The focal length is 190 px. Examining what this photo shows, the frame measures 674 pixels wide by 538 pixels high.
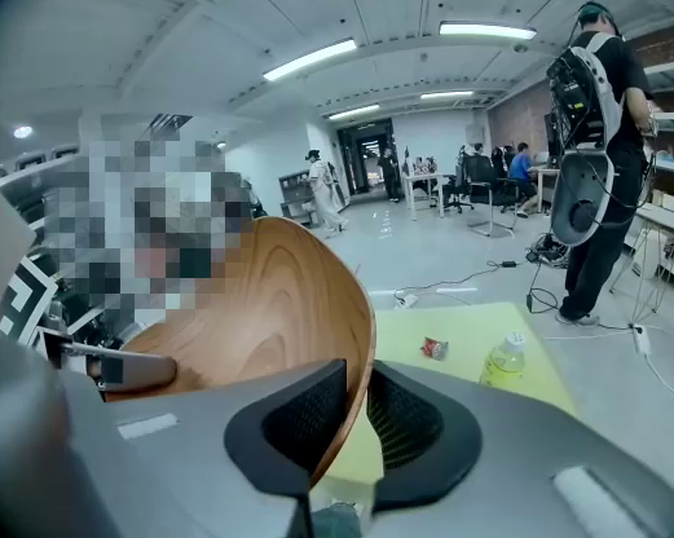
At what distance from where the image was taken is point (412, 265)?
5.793 ft

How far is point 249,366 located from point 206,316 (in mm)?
65

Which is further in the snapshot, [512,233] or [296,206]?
[296,206]

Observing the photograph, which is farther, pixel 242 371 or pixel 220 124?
pixel 220 124

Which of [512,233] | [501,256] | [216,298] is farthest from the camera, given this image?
[512,233]

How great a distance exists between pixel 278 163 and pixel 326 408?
196.49 inches

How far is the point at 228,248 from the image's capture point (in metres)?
0.220

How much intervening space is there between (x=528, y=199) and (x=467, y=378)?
3675 millimetres

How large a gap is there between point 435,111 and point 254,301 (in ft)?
20.834

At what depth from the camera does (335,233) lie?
3.471 metres

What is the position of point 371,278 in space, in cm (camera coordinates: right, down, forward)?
(31.3, 8.9, 173.8)

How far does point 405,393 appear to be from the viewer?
0.071 metres

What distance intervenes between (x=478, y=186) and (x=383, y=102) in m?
3.748

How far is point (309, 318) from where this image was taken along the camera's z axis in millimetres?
154

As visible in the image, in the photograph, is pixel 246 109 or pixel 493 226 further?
pixel 246 109

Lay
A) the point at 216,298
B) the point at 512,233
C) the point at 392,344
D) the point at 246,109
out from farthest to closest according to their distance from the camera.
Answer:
the point at 246,109 → the point at 512,233 → the point at 392,344 → the point at 216,298

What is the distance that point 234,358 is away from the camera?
6.45 inches

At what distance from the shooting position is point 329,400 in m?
0.082

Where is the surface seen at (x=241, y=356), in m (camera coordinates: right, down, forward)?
(-0.088, 0.079, 0.164)

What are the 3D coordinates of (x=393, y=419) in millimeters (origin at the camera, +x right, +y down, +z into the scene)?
(24, 70, 75)

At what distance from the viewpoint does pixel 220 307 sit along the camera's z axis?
0.589 ft

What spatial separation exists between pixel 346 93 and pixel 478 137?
3748mm

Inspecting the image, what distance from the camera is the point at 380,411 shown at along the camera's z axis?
8.1 centimetres
